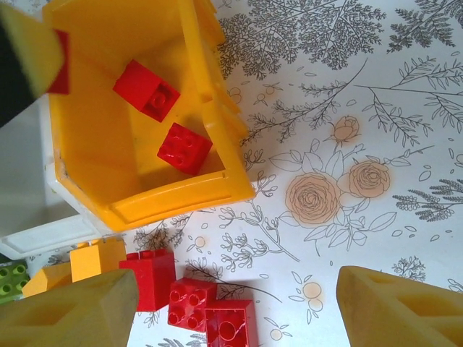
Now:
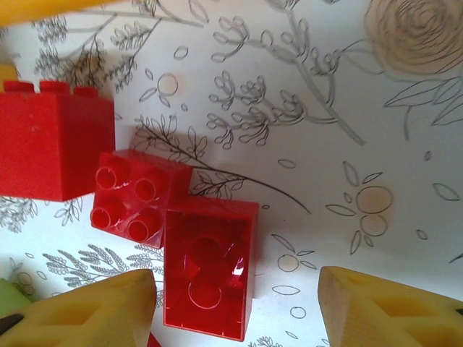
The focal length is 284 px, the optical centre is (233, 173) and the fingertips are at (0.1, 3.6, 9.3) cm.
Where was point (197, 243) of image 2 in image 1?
[222, 326]
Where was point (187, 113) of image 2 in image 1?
[211, 255]
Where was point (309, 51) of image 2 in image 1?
[263, 219]
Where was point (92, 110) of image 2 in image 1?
[165, 261]
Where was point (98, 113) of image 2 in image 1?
[167, 262]
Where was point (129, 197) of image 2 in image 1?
[186, 305]
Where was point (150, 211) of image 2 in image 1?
[197, 311]
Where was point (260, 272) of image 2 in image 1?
[261, 342]
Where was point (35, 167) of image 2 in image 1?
[143, 294]
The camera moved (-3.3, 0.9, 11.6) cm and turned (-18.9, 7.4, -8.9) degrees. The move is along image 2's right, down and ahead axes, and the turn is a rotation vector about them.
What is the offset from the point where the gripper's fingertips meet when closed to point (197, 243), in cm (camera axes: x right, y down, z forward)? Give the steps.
In image 1: (222, 326)
Lens distortion: small, but the shift is too small to rely on once the turn is undone
Estimated depth ≈ 10.3 cm
Right of the camera = (x − centre x) × depth ÷ focal length = (197 − 233) × 10.3 ÷ 284 = -1.3 cm
Down from the camera = (y − centre y) × depth ÷ focal length = (243 − 173) × 10.3 ÷ 284 = 2.5 cm
Offset = (right, down, depth) − fingertips = (-1.3, 2.5, 10.3) − (0.1, 3.6, 9.3) = (-1.4, -1.1, 1.0) cm
Between the fingers? maybe
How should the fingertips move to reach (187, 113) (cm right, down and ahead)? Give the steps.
In image 1: (211, 255)
Lens distortion: small
Without the rotation = (211, 255) rotated by (18.9, -7.4, 8.9) degrees = (170, 153)
Shift in y = 153 − 113 = 40 px
Pixels from centre = 153 − 173 = -20 px
Depth = (focal length × move down − pixels from centre × move ahead) ÷ shift = (284 × 0.9 − (-20) × 11.6) ÷ 40 = (255.6 − (-232)) ÷ 40 = 487.6 ÷ 40 = 12.2 cm
Right of the camera = (x − centre x) × depth ÷ focal length = (187 − 233) × 12.2 ÷ 284 = -2.0 cm
Down from the camera = (y − centre y) × depth ÷ focal length = (113 − 173) × 12.2 ÷ 284 = -2.6 cm
Offset = (right, down, depth) − fingertips = (-2.0, -2.6, 12.2) − (0.1, 3.6, 9.3) = (-2.1, -6.2, 2.9) cm
Between the fingers? no
